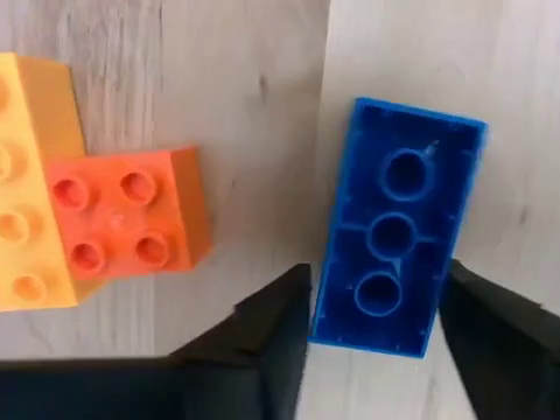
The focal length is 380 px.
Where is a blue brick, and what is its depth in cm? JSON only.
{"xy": [399, 257], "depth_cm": 8.9}
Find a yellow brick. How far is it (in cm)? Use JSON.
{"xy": [9, 186], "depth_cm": 8.9}
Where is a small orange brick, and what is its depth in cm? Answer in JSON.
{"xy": [131, 222], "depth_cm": 9.2}
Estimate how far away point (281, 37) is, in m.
0.101
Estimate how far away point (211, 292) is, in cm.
11.8
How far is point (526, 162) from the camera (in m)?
0.110
